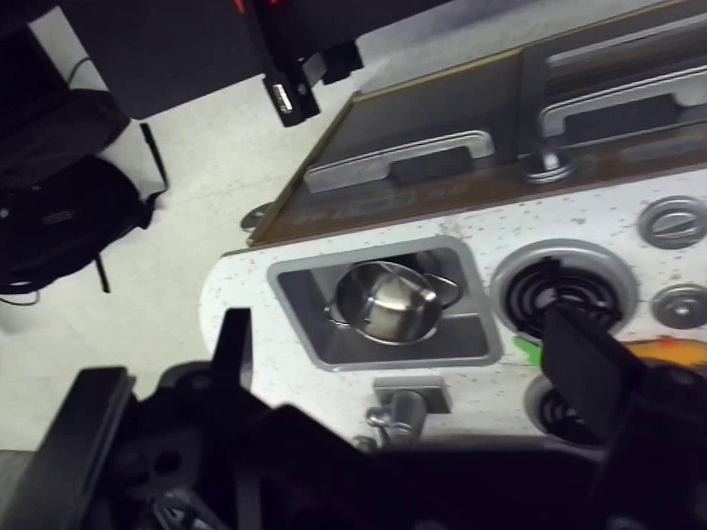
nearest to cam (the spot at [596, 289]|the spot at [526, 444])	the spot at [596, 289]
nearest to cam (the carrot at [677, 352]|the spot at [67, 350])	the carrot at [677, 352]
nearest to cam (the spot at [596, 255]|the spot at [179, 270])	the spot at [596, 255]
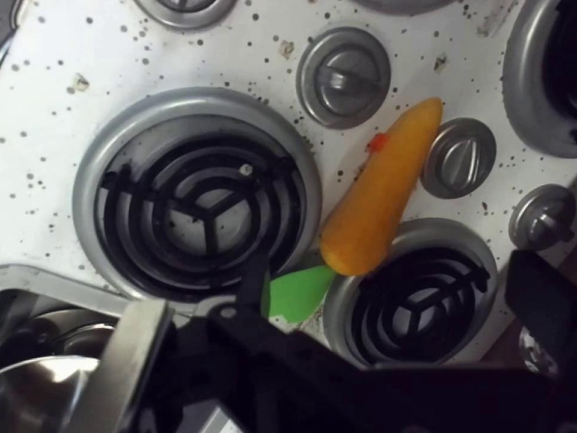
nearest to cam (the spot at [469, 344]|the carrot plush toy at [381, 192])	the carrot plush toy at [381, 192]
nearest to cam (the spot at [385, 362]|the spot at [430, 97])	the spot at [430, 97]
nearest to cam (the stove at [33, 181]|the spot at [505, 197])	the stove at [33, 181]
